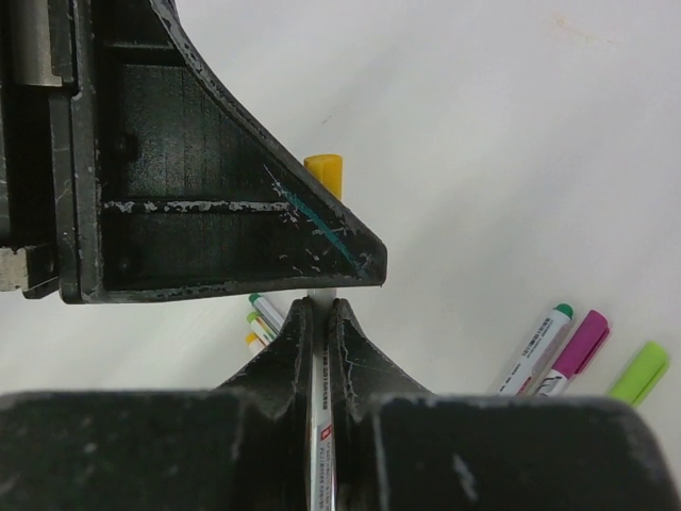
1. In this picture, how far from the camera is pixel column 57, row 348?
I'd estimate 39.0 cm.
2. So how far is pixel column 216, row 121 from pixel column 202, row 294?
Close to 4.5 cm.
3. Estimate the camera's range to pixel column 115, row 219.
It's about 10.9 cm away.
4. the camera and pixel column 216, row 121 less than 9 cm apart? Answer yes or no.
no
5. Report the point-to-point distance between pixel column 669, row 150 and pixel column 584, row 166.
They're about 4.9 cm apart.
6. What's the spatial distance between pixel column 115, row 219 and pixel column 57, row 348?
About 35.2 cm.
